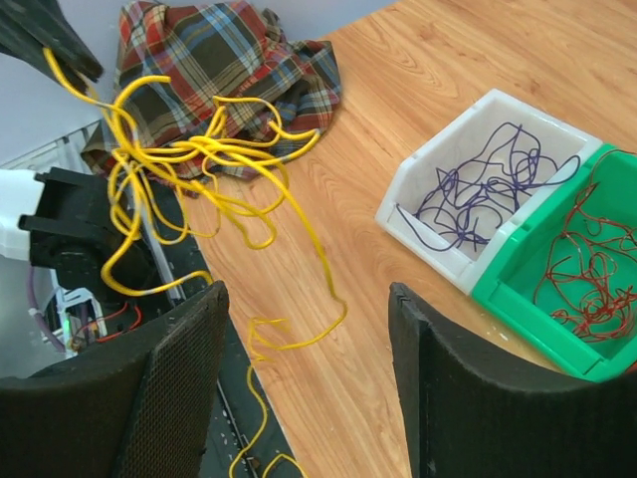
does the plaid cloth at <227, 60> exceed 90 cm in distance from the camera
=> No.
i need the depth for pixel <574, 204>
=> 38.0 cm.
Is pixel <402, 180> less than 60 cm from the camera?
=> Yes.
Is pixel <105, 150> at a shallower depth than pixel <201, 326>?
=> No.
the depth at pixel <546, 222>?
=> 35.6 cm.
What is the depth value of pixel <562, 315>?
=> 37.5 cm.
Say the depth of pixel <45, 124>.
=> 61.8 cm.
